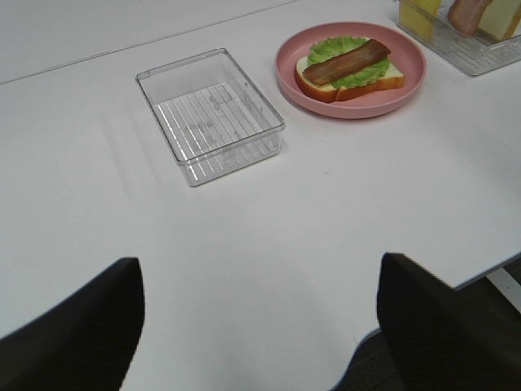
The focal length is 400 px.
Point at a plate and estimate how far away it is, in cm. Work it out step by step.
Position in the image: (408, 57)
Edges: (276, 70), (425, 70)
Apparent size = 425 - 276 = 149 px
Physical size: about 20.4 cm
Depth = focal length * physical size / apparent size = 400 * 20.4 / 149 = 54.8 cm
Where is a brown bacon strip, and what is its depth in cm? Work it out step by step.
Position in the image: (321, 73)
Edges: (308, 79), (385, 46)
Apparent size = sqrt((385 - 308)^2 + (79 - 46)^2) = 84 px
Physical size: about 12.1 cm
Depth = focal length * physical size / apparent size = 400 * 12.1 / 84 = 57.6 cm
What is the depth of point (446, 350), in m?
0.083
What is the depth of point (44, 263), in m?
0.415
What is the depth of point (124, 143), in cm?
52.6
